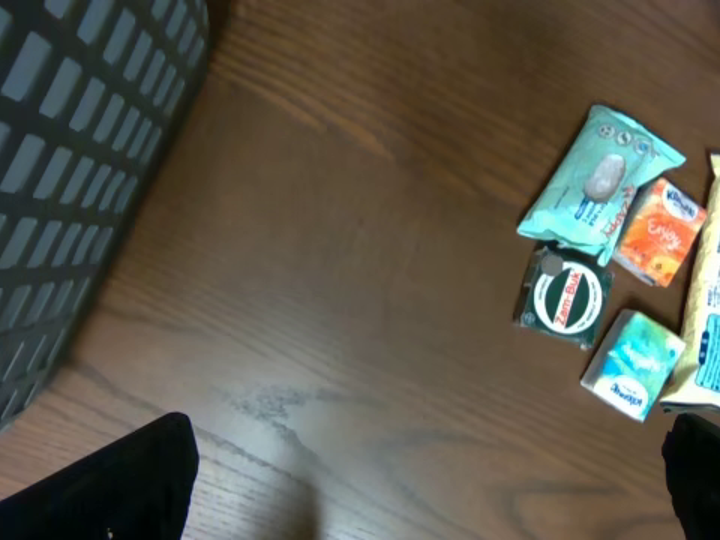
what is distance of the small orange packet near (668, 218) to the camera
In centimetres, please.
About 38.3 cm from the camera.
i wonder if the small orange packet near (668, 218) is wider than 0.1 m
nope
